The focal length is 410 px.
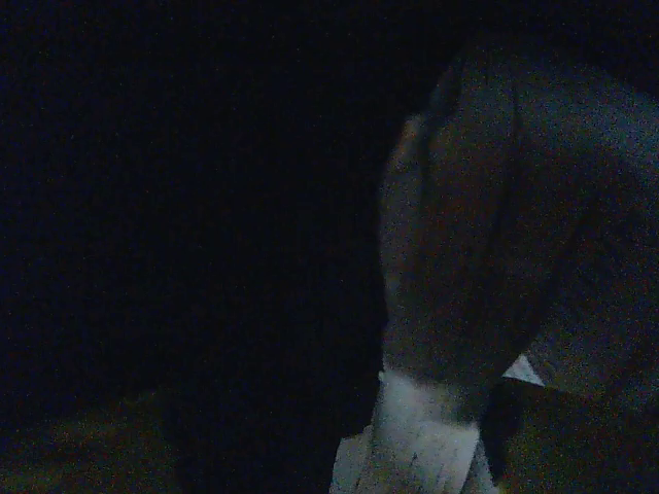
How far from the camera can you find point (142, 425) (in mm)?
72

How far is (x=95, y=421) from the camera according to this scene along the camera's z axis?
0.240ft

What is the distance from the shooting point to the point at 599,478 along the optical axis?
0.055 metres

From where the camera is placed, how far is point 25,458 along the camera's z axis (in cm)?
6.2

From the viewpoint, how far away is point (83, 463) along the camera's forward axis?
6.1 centimetres

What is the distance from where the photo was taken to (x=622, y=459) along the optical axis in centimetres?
6.2

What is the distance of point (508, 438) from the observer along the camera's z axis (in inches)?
3.13

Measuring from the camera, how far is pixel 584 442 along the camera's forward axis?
6.7 centimetres
